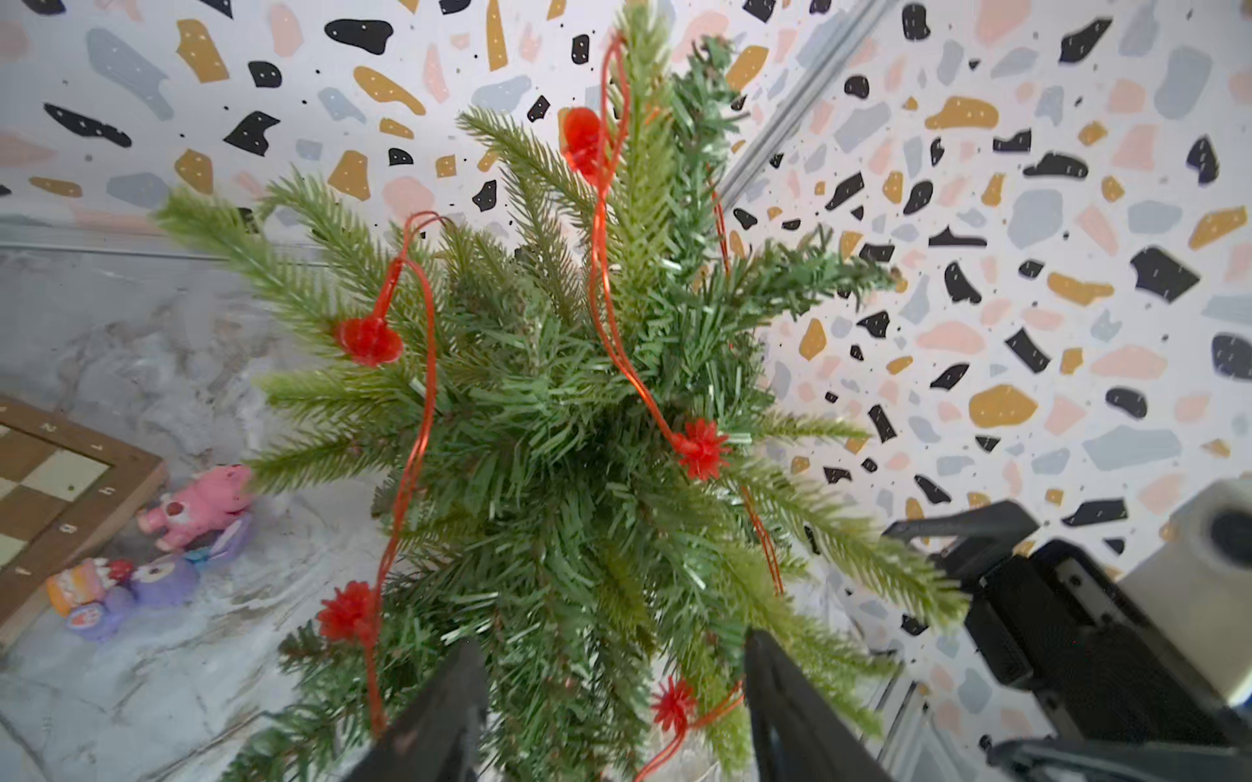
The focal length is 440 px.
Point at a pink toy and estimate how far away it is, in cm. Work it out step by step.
Position in the image: (210, 500)
Opposite edges: (187, 485), (213, 530)
Size in pixels = √((213 - 187)² + (530 - 485)²) = 52 px
Actual size ≈ 3.4 cm
Depth = focal length × actual size / size in pixels = 440 × 3.4 / 52 = 28.8 cm
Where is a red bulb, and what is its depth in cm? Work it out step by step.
Position in the image: (367, 337)
Opposite edges: (349, 356), (386, 326)
Size in pixels = √((386 - 349)² + (356 - 326)²) = 48 px
Actual size ≈ 1.5 cm
Depth = focal length × actual size / size in pixels = 440 × 1.5 / 48 = 13.8 cm
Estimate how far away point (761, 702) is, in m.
0.08
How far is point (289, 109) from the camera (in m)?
0.39
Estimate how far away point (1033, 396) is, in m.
0.55
